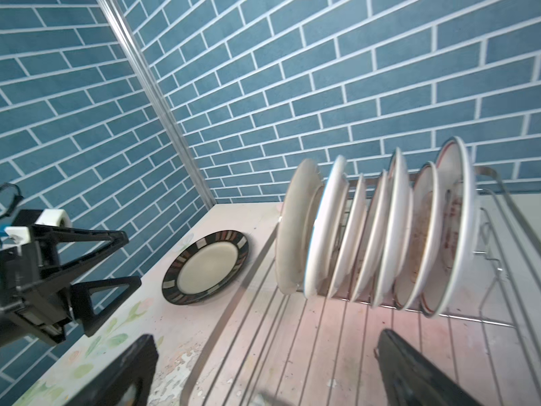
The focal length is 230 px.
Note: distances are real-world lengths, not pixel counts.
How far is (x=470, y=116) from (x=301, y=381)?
0.511 m

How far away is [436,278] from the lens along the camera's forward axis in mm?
236

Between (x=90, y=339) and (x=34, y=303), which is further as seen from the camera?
(x=90, y=339)

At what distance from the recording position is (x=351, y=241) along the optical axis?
26.8 cm

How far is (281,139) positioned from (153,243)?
513 mm

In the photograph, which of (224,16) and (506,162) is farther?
(224,16)

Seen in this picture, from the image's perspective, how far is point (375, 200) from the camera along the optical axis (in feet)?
0.911

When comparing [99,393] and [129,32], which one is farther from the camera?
[129,32]

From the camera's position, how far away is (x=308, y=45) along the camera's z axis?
0.492 meters

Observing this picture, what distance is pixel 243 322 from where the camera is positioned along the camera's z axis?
404 mm

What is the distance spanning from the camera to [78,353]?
0.478 metres

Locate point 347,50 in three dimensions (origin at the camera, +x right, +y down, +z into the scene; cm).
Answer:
(15.0, -28.0, 46.6)

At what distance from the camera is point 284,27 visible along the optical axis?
49.5cm

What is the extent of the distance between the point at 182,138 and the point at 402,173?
0.747 metres

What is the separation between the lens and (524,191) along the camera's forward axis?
458mm

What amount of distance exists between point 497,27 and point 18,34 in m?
0.911

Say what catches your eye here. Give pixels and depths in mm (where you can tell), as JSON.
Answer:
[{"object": "wire dish rack", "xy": [512, 229]}, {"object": "dark-rimmed plate", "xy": [208, 268], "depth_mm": 558}]

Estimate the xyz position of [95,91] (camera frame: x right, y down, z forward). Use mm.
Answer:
(-477, -281, 616)
